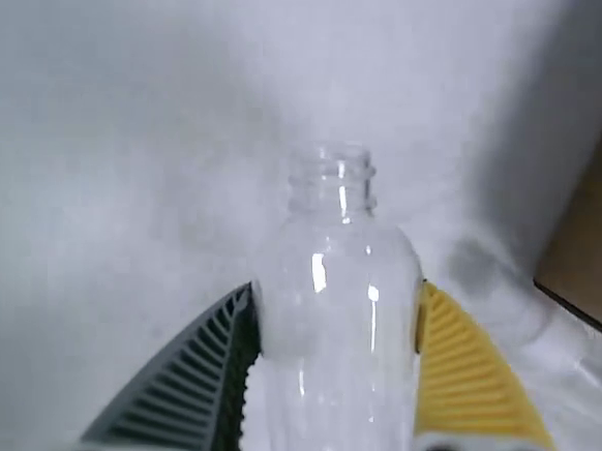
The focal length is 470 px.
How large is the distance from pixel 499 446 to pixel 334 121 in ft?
0.41

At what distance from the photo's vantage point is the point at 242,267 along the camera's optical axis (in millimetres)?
183

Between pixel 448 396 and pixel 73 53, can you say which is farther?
pixel 73 53

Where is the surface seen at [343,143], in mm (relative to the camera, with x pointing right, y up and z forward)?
(16, 31, 176)

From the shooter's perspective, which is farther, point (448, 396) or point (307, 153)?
point (307, 153)

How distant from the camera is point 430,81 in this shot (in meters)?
0.17

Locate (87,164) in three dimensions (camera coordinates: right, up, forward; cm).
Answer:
(-7.9, 2.2, 17.6)

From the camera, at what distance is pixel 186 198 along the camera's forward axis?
0.586 feet

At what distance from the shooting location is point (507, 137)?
0.578ft

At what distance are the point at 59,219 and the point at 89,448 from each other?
126 millimetres

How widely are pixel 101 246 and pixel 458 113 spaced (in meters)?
0.14

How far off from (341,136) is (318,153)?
0.01 meters

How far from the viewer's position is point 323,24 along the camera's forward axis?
6.67 inches

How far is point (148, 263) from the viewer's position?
182 mm

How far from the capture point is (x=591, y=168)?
6.99 inches

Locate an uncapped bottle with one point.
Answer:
(332,239)

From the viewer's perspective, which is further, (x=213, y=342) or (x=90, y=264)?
(x=90, y=264)

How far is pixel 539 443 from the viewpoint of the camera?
0.07 meters
